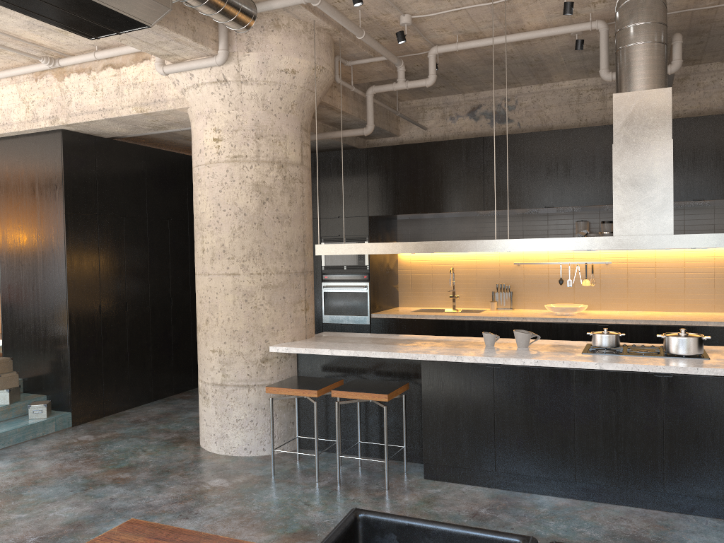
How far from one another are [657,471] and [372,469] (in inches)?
81.1

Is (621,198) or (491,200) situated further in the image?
(491,200)

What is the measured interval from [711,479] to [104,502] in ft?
13.2

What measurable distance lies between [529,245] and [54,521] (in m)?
3.72

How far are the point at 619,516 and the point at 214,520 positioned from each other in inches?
102

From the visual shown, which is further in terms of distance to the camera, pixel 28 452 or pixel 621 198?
pixel 28 452

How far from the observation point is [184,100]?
216 inches

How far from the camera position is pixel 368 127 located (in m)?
6.41

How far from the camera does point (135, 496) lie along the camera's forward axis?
4.49 m

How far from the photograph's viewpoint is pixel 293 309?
5473 mm

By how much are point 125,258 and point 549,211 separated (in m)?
5.01

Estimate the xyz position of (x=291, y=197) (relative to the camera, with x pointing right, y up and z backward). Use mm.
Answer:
(-613, 643, -5459)

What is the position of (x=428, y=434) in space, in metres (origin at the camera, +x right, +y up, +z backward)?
(0.49, -1.22, -4.68)

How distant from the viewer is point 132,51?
5.56 metres

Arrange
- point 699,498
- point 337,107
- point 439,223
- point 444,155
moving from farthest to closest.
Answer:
point 439,223, point 444,155, point 337,107, point 699,498

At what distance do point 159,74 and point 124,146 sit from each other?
68.1 inches

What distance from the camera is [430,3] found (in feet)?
17.2

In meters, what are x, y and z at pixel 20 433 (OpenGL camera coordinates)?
(-3.18, -1.51, -5.85)

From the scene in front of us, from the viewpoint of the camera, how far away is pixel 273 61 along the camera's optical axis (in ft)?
16.8

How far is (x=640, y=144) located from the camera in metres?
4.29

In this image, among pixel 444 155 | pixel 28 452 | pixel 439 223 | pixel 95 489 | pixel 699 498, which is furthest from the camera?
pixel 439 223

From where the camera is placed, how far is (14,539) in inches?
151

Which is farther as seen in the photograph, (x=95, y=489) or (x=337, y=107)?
(x=337, y=107)
